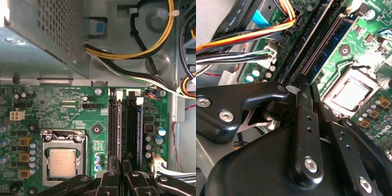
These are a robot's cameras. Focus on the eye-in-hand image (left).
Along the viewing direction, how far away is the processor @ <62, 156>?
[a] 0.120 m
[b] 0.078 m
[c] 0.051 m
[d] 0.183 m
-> [d] 0.183 m
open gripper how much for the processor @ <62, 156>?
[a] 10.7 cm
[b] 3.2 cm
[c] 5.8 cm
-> [b] 3.2 cm
